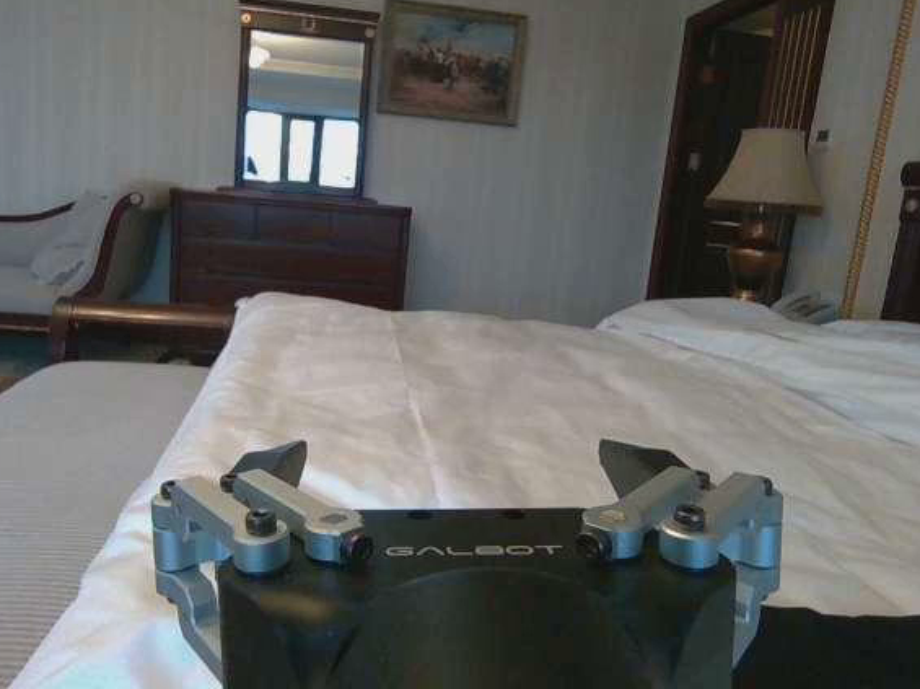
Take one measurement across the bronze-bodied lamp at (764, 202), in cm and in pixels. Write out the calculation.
Physical size: about 57.1 cm
Edge pixels: (729, 265), (803, 133)
Size in pixels = sqrt((803 - 729)^2 + (265 - 133)^2) = 151 px
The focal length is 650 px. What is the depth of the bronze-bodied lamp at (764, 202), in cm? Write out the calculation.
Depth = focal length * physical size / size in pixels = 650 * 57.1 / 151 = 245.8 cm
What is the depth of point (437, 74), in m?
3.553
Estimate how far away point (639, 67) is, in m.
3.726
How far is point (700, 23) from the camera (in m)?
3.546
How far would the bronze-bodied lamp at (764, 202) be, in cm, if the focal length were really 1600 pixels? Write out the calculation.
Depth = focal length * physical size / size in pixels = 1600 * 57.1 / 151 = 605.0 cm
